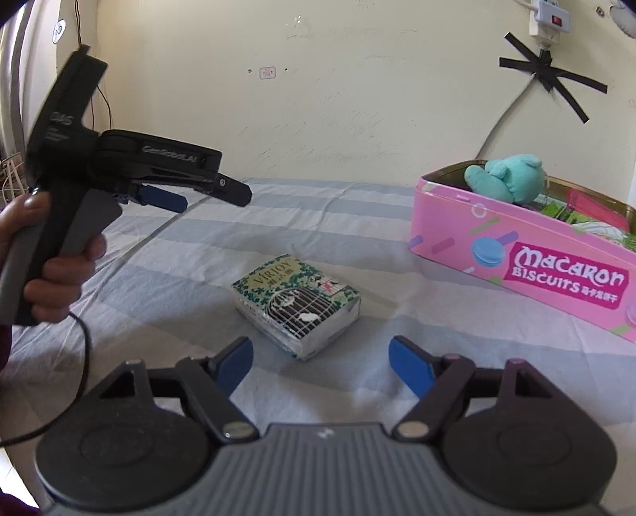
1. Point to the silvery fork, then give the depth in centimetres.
Can't see any silvery fork.
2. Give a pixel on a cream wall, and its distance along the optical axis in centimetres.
338,99, 44.9 cm
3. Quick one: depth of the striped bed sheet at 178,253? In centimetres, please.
29.1 cm.
